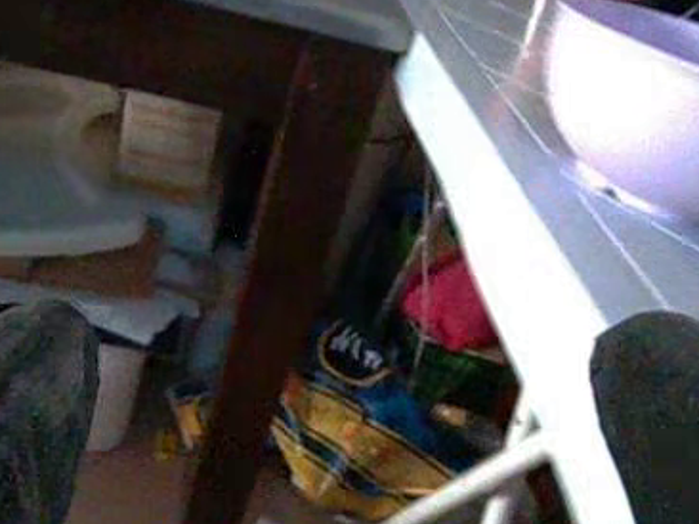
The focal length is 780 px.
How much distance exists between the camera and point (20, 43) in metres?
0.497

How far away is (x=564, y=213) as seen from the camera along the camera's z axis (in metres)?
0.295

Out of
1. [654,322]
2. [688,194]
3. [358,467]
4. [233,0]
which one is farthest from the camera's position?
[358,467]

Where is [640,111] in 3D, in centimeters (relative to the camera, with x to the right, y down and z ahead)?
(10.4, -5.4, 29.0)

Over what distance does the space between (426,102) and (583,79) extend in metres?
0.153

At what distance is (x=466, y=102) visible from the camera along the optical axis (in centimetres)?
39.3

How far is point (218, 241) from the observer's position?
1037 millimetres

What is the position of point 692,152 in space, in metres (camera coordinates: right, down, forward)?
(0.120, -0.038, 0.285)

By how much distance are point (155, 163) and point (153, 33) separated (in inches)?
20.51

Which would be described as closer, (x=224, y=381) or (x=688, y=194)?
(x=688, y=194)

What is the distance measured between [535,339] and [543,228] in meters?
0.041

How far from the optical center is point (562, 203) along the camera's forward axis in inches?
11.91

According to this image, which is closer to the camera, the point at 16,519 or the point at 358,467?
the point at 16,519

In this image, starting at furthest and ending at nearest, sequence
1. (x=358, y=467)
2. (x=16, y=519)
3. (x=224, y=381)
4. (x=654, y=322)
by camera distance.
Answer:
1. (x=358, y=467)
2. (x=224, y=381)
3. (x=654, y=322)
4. (x=16, y=519)

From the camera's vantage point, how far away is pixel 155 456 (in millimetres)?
990

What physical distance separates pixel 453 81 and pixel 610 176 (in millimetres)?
127

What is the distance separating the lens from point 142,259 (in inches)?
36.41

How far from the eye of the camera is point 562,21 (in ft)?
1.066

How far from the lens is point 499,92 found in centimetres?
42.3

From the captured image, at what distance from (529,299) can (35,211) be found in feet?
2.498

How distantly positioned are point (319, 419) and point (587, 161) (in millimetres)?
641

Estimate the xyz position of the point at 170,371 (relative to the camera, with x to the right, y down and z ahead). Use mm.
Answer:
(-241, 147, 1015)

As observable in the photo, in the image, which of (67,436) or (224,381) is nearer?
(67,436)
